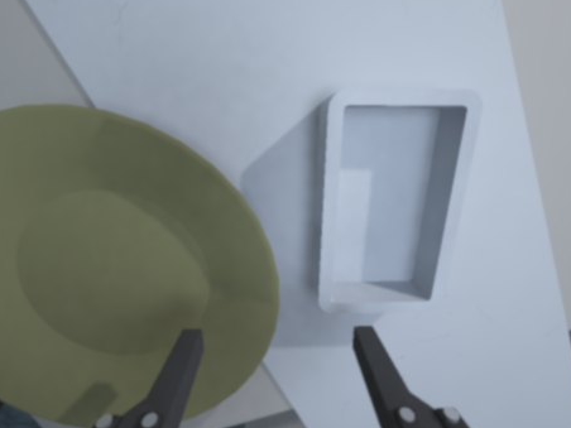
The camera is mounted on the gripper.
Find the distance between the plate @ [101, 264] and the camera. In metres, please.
~0.169 metres
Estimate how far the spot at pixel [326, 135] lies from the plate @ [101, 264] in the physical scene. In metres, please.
~0.157 metres
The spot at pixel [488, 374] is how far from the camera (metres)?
~0.220 metres
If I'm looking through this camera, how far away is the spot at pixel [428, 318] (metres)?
~0.200 metres
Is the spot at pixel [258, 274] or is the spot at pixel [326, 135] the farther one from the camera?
the spot at pixel [258, 274]
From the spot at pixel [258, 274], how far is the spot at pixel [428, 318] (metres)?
~0.132 metres
